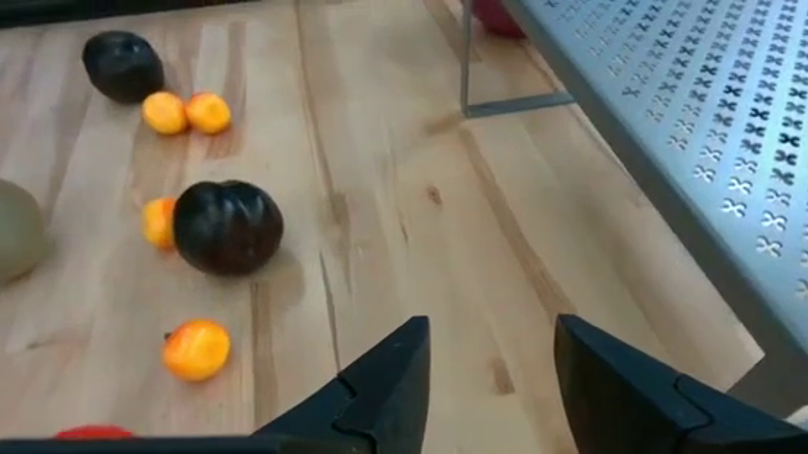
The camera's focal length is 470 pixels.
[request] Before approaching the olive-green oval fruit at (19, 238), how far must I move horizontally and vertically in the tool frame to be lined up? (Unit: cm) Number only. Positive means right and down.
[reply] (-27.1, 2.9)
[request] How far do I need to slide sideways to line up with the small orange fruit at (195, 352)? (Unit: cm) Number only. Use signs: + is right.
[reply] -14.3
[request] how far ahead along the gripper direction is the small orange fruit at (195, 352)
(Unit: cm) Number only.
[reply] 11.1
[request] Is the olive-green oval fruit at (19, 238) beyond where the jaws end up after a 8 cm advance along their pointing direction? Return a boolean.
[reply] True
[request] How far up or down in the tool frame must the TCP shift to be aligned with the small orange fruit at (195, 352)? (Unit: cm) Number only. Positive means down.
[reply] 7.1
